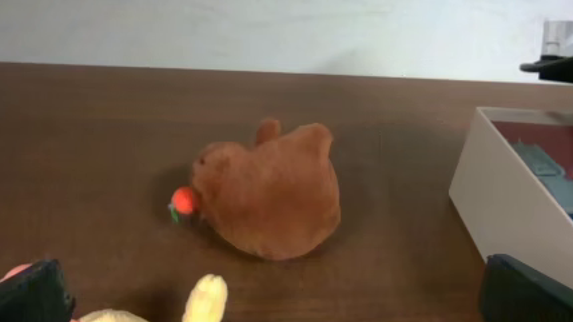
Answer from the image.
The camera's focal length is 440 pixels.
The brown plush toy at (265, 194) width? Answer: 11.0 cm
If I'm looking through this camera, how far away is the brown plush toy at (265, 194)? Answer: 29.7 cm
